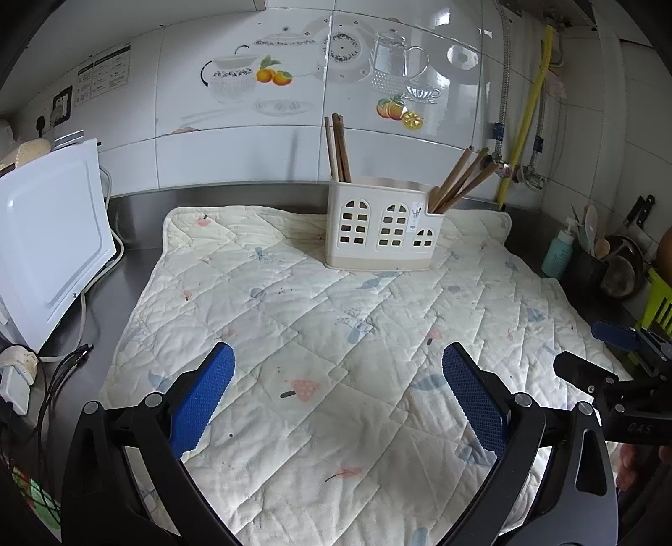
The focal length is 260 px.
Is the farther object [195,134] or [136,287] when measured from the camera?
[195,134]

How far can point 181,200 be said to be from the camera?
0.42 metres

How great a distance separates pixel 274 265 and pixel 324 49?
0.40 meters

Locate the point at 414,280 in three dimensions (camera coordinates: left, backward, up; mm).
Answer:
(-125, -414, -15)

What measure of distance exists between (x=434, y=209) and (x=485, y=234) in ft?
0.90

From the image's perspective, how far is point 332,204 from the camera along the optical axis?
373 millimetres

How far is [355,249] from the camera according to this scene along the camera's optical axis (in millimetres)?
410

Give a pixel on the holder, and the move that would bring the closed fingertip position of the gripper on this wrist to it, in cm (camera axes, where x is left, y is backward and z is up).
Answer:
(382, 228), offset (-6.9, -26.2, 10.1)

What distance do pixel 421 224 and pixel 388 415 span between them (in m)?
0.29

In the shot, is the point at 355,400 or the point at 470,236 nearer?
the point at 355,400

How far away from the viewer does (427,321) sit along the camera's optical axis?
0.33m

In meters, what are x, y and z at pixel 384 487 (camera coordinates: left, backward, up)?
(-0.037, -0.150, -0.172)

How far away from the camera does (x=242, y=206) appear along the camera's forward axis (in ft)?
1.45

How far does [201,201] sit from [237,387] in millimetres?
364

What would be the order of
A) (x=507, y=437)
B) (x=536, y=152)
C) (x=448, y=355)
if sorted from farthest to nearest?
(x=536, y=152) > (x=448, y=355) > (x=507, y=437)

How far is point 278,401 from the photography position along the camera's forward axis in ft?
0.70

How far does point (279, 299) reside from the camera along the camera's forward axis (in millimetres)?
342

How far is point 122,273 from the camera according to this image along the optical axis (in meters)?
0.37
